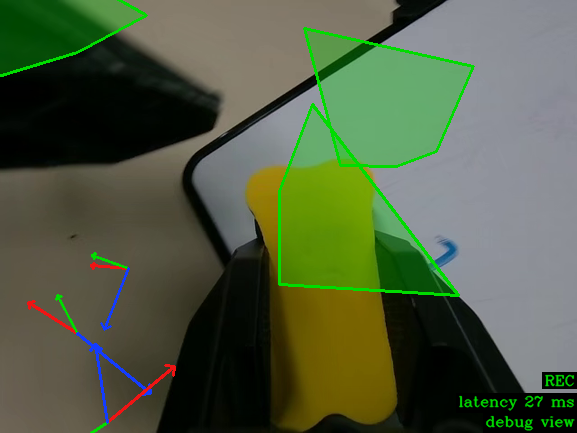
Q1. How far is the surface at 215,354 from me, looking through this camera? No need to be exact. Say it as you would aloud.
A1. Sixty millimetres.

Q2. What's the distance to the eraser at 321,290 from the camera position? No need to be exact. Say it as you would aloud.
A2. Eighty-nine millimetres.

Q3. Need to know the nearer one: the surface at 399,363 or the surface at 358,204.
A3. The surface at 399,363.

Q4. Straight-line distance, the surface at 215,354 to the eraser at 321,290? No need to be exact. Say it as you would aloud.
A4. Thirty-six millimetres.

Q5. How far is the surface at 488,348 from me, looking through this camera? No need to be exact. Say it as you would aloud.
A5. Sixty-one millimetres.

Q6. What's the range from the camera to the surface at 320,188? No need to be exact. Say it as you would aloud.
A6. Ninety-nine millimetres.

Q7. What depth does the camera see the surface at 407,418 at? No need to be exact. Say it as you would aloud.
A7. Seventy millimetres.

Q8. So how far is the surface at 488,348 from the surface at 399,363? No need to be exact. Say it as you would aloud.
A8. Nineteen millimetres.

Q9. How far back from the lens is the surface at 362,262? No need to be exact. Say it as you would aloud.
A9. Ninety millimetres.

